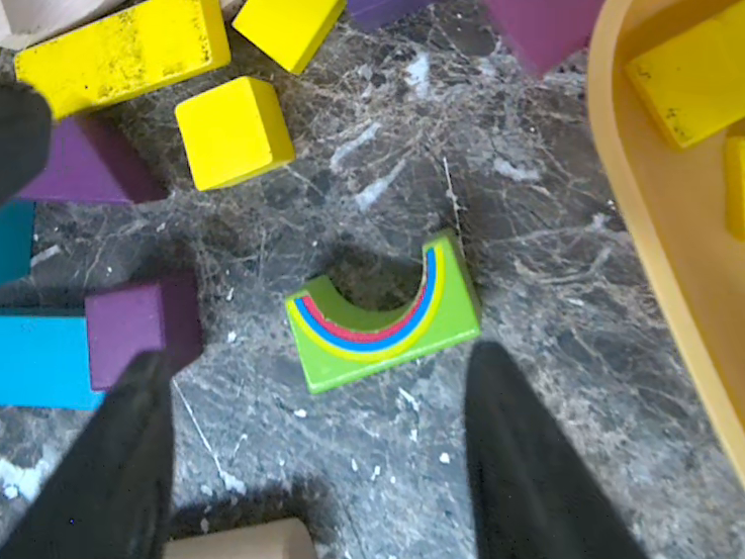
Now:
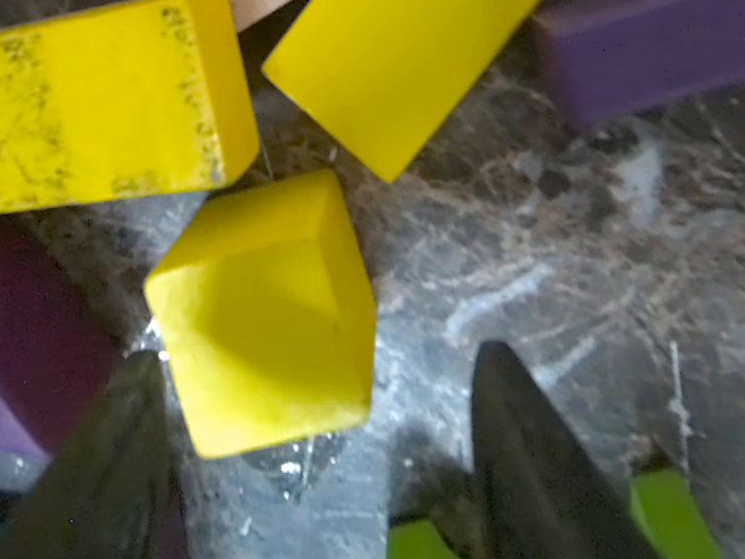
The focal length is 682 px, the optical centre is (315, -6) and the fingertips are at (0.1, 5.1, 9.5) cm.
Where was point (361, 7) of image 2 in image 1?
out of view
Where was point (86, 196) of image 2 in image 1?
[151, 81]
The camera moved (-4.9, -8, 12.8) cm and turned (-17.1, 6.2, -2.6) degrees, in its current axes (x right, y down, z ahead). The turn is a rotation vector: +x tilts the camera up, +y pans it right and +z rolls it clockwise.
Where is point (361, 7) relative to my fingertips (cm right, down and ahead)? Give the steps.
Match in image 1: out of view, so can't triangulate
Estimated depth: about 11.7 cm
Right of the camera = (x - centre x) * depth / focal length = (361 - 315) * 11.7 / 682 = 0.8 cm
Down from the camera = (y - centre y) * depth / focal length = (7 - (-6)) * 11.7 / 682 = 0.2 cm
From the fingertips = (right, down, depth) - fingertips = (0.8, 0.2, 11.7) - (0.1, 5.1, 9.5) = (0.7, -4.9, 2.2) cm
Between the fingers? no
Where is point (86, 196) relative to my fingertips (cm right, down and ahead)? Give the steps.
Match in image 1: (151, 81)
Lens distortion: small
Without the rotation = (151, 81) rotated by (17.1, -6.2, 2.6) degrees = (69, -134)
Parallax in y = -134 - 196 = -330 px
Pixels from centre = -134 - (-6) = -128 px
Depth = (focal length * move down - pixels from centre * move ahead) / parallax = (682 * (-8) - (-128) * 12.8) / (-330) = (-5456 - (-1638.4)) / (-330) = -3817.6 / (-330) = 11.6 cm
Right of the camera: about -3.9 cm
Down from the camera: about 3.2 cm
From the fingertips = (right, down, depth) - fingertips = (-3.9, 3.2, 11.6) - (0.1, 5.1, 9.5) = (-4.0, -1.9, 2.1) cm
Between the fingers? no
